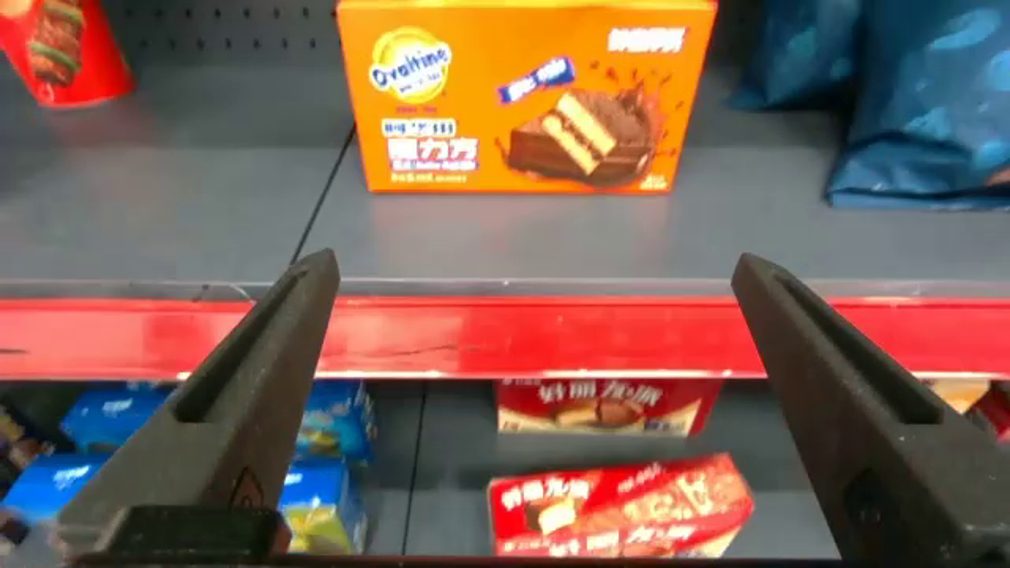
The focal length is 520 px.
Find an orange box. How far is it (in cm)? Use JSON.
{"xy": [524, 95], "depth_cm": 27.3}
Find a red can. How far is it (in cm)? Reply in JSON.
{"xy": [57, 41], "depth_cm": 36.3}
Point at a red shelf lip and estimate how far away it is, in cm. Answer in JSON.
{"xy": [439, 336], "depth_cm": 24.8}
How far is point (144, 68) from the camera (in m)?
0.458
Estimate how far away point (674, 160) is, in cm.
30.6
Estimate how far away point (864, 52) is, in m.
0.347
